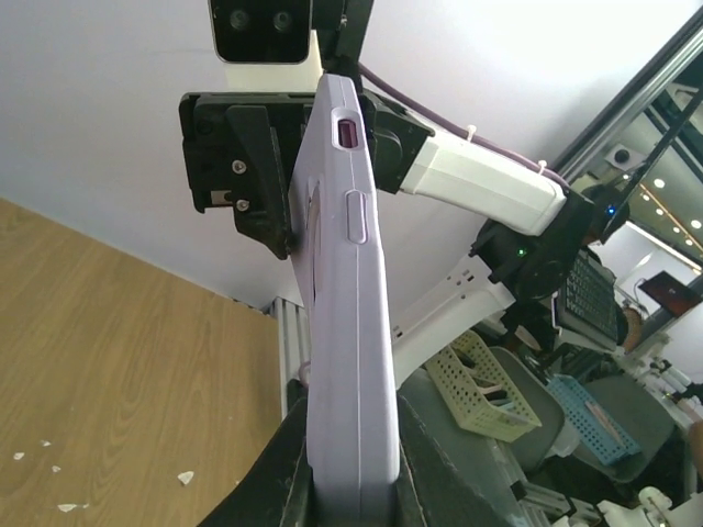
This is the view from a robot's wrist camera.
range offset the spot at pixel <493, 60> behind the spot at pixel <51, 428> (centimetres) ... 25.0
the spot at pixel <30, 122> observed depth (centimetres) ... 59.6
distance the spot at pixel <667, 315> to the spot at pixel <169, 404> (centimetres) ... 406.3
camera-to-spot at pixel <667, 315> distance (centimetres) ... 345.3
